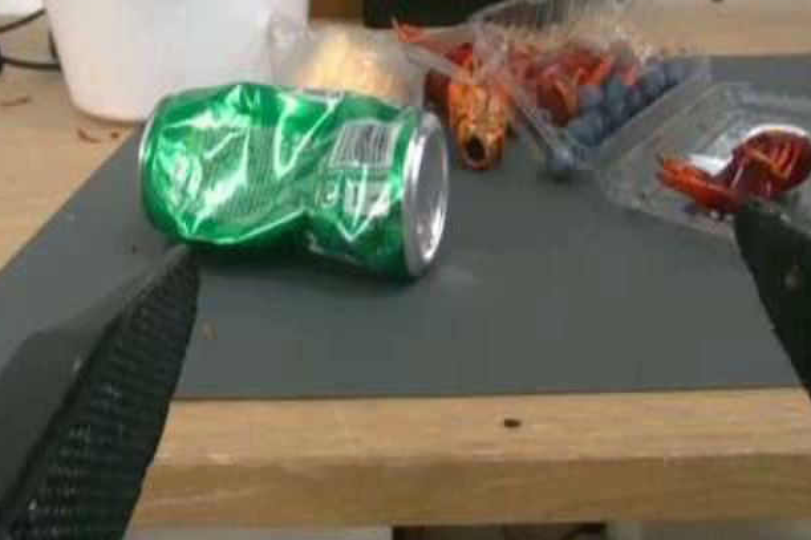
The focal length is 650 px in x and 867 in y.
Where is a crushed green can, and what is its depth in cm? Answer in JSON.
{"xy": [296, 174], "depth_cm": 29.7}
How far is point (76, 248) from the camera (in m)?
0.327
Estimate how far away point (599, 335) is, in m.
0.255
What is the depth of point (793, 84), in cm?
52.0
